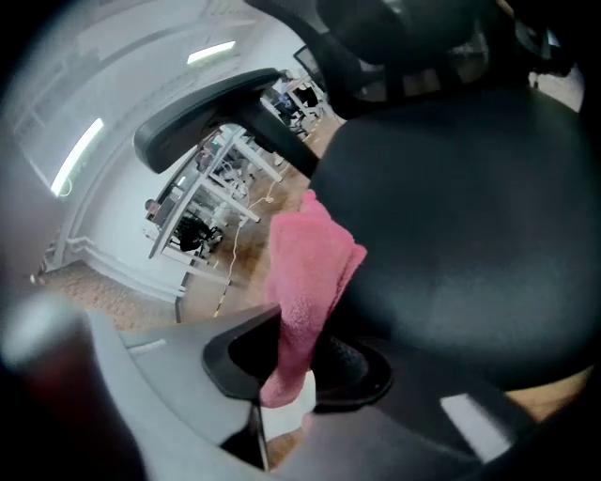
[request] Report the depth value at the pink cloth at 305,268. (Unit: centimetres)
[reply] I'd say 8.8 centimetres.
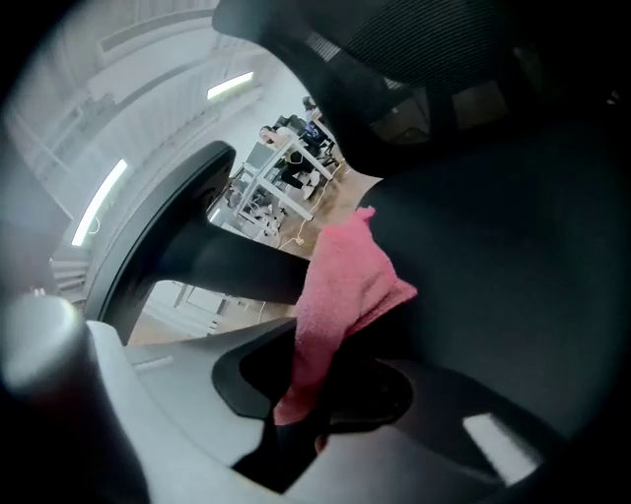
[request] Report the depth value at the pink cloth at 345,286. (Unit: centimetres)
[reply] I'd say 7.9 centimetres.
